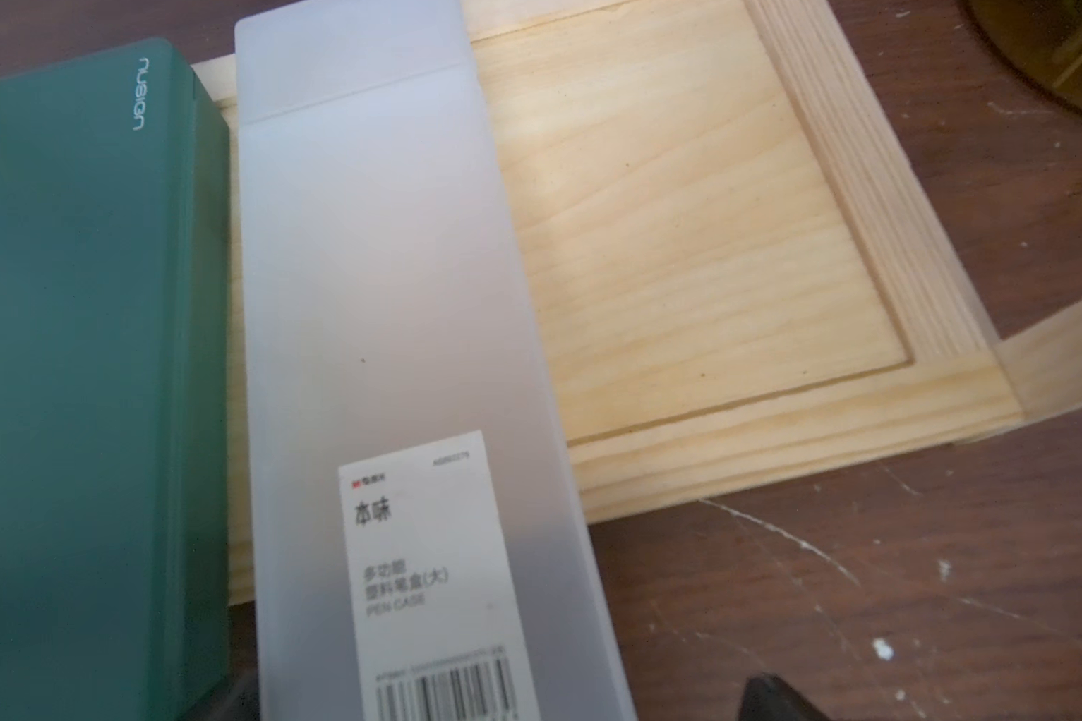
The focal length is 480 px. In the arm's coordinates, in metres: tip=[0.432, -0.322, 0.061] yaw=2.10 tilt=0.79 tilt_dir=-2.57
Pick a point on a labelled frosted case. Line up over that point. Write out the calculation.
Labelled frosted case: at (445, 681)
Where the gripper would land: (504, 675)
Error right in the picture ≈ -0.011 m
Error up in the picture ≈ 0.001 m
Picture right, in the arm's axes = (cos(yaw), sin(yaw)) = (cos(2.10), sin(2.10)) = (-0.505, 0.863)
Picture up, in the arm's axes = (-sin(yaw), cos(yaw)) = (-0.863, -0.505)
Move = error right × picture right + error up × picture up = -0.011 × (-0.505, 0.863) + 0.001 × (-0.863, -0.505) = (0.005, -0.010) m
New position = tip + move = (0.432, -0.322) + (0.005, -0.010) = (0.437, -0.332) m
Distance to move = √(0.005² + (-0.010)²) = 0.011 m
Lined up before the move (within 0.02 m)? 0.011 < 0.02, so yes
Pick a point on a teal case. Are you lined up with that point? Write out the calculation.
Teal case: at (45, 621)
Where the gripper would land: (504, 675)
Error right in the picture ≈ -0.101 m
Error up in the picture ≈ 0.010 m
Picture right, in the arm's axes = (cos(yaw), sin(yaw)) = (cos(2.10), sin(2.10)) = (-0.505, 0.863)
Picture up, in the arm's axes = (-sin(yaw), cos(yaw)) = (-0.863, -0.505)
Move = error right × picture right + error up × picture up = -0.101 × (-0.505, 0.863) + 0.010 × (-0.863, -0.505) = (0.042, -0.092) m
New position = tip + move = (0.432, -0.322) + (0.042, -0.092) = (0.474, -0.414) m
Distance to move = √(0.042² + (-0.092)²) = 0.101 m
Lined up (within 0.02 m)? 0.101 ≥ 0.02, so no
